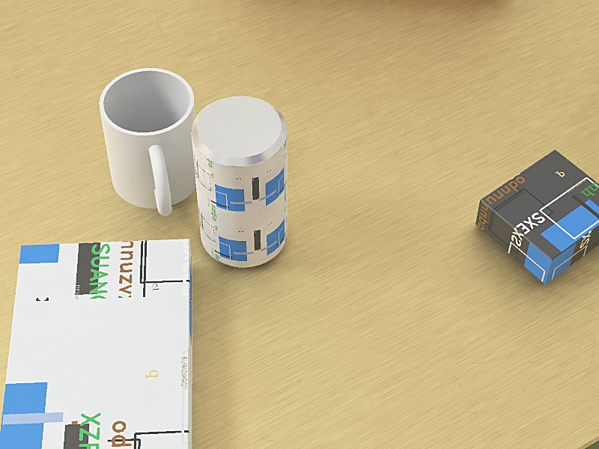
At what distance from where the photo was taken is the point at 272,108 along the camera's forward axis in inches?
33.68

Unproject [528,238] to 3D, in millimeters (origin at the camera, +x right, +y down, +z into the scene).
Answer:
(168, 10, 901)

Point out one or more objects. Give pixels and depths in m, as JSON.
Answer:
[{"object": "mug", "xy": [152, 151], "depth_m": 0.896}]

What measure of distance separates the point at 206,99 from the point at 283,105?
2.56 inches

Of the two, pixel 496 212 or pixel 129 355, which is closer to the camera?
pixel 129 355

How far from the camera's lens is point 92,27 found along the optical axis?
42.74 inches

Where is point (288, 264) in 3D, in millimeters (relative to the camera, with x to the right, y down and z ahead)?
(-8, 30, 923)

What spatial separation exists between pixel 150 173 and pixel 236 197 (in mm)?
100

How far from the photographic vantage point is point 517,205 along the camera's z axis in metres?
0.920

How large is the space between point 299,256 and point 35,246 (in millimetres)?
195

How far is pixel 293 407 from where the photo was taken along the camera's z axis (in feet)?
2.775

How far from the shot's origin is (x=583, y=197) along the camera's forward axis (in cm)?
92.6

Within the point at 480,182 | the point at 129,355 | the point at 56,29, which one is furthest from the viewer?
the point at 56,29

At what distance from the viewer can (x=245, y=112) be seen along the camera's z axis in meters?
0.853

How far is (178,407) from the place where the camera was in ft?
2.646

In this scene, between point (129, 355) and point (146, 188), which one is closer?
point (129, 355)

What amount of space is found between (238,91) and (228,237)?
19.1 centimetres

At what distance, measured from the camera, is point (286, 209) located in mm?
904
